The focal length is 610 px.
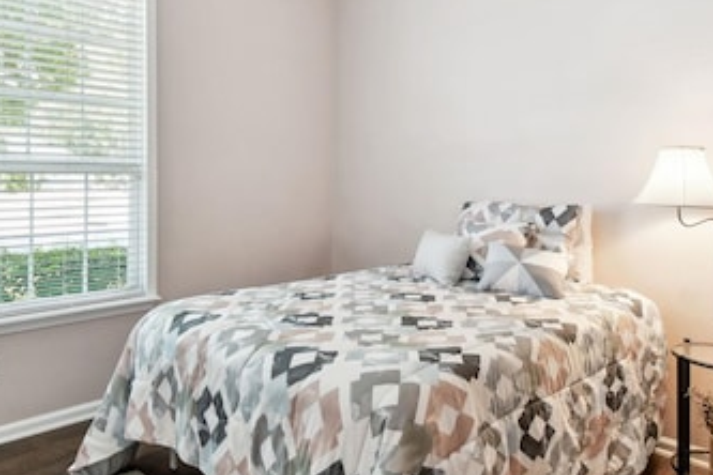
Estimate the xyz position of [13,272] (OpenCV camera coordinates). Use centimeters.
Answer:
(-163, 17, 278)

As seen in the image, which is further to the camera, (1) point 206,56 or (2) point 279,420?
(1) point 206,56

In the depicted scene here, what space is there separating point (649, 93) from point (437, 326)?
163 centimetres

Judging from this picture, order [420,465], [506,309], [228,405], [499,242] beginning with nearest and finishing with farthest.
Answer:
[420,465]
[228,405]
[506,309]
[499,242]

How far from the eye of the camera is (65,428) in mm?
2969

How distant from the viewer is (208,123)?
3.53 meters

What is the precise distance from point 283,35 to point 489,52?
134 centimetres

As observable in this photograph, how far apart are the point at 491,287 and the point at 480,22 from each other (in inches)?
63.1

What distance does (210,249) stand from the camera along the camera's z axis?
3623mm

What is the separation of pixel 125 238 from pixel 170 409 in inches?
50.5

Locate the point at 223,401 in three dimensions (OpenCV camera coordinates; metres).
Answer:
(-0.44, 0.52, 2.00)

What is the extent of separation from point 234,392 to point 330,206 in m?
2.52

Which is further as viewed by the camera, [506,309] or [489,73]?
[489,73]

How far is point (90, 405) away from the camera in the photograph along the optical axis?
3116mm

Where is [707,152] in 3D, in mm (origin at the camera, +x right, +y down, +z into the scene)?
(1504, -382, 2788)

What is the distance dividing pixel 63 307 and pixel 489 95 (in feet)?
8.38

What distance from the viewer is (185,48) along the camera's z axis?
3360 millimetres

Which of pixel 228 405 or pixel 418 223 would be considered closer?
pixel 228 405

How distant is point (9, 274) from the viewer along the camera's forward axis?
2.76 metres

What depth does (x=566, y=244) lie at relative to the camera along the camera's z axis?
9.62 feet

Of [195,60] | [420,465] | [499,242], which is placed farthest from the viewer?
[195,60]

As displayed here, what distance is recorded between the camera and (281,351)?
193 cm

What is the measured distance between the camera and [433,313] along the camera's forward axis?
2385mm
